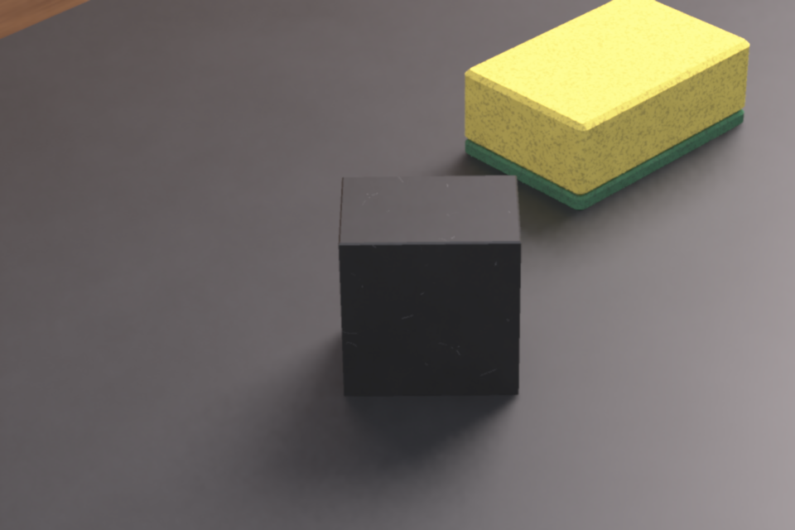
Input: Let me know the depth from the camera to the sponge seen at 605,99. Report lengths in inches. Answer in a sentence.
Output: It's about 33.1 in away.
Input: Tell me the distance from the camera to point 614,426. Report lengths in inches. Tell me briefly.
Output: Looks like 28.9 in.
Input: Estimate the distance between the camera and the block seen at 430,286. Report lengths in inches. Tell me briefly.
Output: 28.6 in or so.
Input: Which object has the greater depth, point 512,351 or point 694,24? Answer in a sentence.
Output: The farther one is point 694,24.
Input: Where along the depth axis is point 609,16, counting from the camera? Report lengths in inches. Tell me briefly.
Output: Estimated at 35.3 in.
